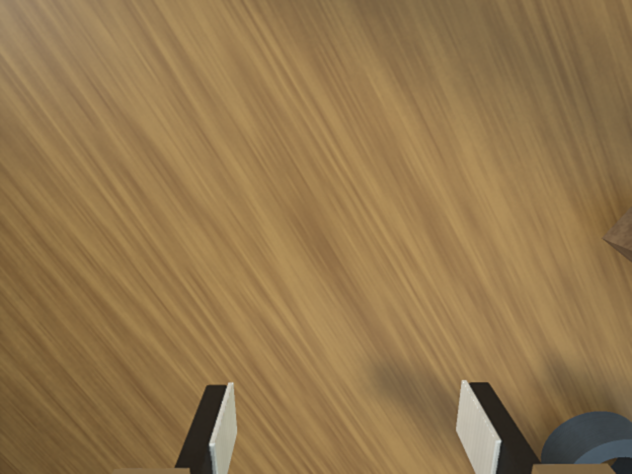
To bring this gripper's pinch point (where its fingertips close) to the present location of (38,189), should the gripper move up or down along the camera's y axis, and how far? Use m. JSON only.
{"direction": "up", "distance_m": 0.077}

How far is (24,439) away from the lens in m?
0.208

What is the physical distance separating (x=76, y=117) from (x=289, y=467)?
19.7 centimetres

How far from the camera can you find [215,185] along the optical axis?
17.1cm

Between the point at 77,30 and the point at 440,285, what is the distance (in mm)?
183

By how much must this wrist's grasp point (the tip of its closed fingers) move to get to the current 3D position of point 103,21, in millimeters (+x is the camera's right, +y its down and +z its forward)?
(-91, -138, 19)

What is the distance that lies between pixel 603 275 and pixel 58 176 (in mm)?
245

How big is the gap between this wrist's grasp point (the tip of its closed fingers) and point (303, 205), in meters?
0.082

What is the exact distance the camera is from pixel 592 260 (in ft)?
0.600

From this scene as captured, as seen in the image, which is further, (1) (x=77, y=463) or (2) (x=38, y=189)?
(1) (x=77, y=463)

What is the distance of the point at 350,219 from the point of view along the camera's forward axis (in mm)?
176

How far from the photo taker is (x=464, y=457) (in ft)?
0.702

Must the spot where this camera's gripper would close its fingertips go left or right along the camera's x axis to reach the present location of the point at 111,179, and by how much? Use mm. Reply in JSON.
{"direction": "left", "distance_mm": 97}

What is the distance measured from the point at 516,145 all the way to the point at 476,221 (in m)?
0.035

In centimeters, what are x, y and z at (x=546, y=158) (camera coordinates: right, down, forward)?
(9.7, -3.3, 17.0)

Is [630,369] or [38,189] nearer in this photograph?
[38,189]

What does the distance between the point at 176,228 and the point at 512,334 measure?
0.539 ft

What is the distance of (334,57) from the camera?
0.517 feet

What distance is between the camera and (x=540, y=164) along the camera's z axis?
6.70 inches

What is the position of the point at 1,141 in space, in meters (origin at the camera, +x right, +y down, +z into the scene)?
(-0.129, -0.039, 0.165)

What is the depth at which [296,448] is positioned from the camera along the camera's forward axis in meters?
0.211

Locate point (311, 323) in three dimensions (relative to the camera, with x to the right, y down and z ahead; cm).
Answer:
(-0.2, 4.1, 19.0)

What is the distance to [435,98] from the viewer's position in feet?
0.532

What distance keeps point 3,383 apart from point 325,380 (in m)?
0.158

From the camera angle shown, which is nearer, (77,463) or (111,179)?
(111,179)
